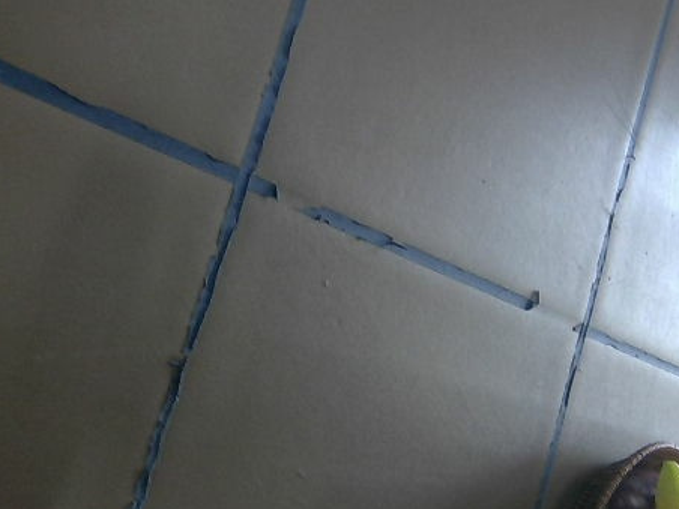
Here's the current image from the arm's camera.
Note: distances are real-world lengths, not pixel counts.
What is the direct line distance between pixel <159, 135> and pixel <499, 219>? A rough figure will do.
Answer:
~291 mm
Where along the depth axis is pixel <499, 219>, counting from the camera? A rough figure will do.
Answer:
~553 mm
From the camera, how far is pixel <371, 116>? A rough figure will do.
Answer:
~458 mm
